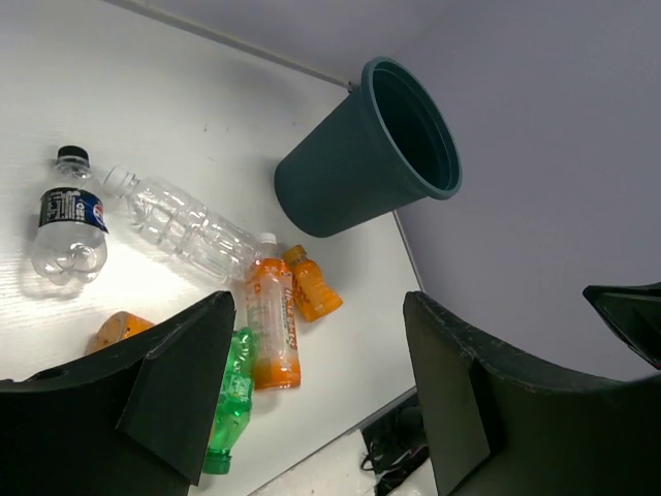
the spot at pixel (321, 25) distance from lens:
81.9 cm.
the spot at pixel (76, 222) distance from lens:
39.0 cm.
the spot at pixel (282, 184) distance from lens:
68.2 cm.
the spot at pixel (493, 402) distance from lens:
6.7 cm.
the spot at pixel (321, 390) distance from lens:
61.6 cm.
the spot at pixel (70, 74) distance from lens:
49.8 cm.
